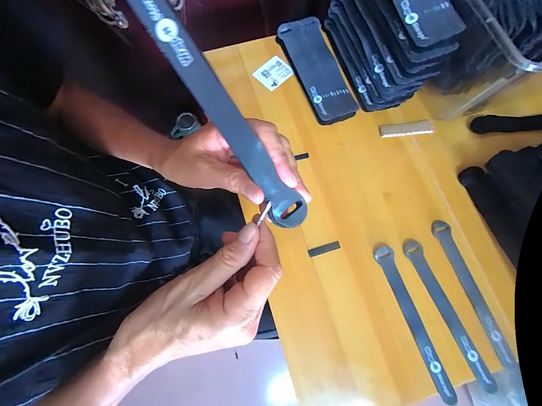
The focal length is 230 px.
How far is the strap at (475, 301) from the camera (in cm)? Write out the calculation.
Edges: (435, 220), (513, 368)
True span ≈ 23.1 cm
Apparent span = √((513 − 435)² + (368 − 220)²) = 167 px
Distance = focal length × true span / apparent span = 230 × 23.1 / 167 = 31.8 cm
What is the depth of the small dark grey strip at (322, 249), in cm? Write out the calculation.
Edges: (308, 254), (339, 244)
True span ≈ 4.8 cm
Apparent span = √((339 − 308)² + (254 − 244)²) = 33 px
Distance = focal length × true span / apparent span = 230 × 4.8 / 33 = 33.5 cm
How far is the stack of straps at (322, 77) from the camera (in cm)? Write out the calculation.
Edges: (293, 21), (340, 121)
True span ≈ 18.7 cm
Apparent span = √((340 − 293)² + (121 − 21)²) = 110 px
Distance = focal length × true span / apparent span = 230 × 18.7 / 110 = 39.1 cm
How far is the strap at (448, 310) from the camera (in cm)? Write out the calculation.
Edges: (407, 239), (490, 392)
True span ≈ 23.5 cm
Apparent span = √((490 − 407)² + (392 − 239)²) = 174 px
Distance = focal length × true span / apparent span = 230 × 23.5 / 174 = 31.1 cm
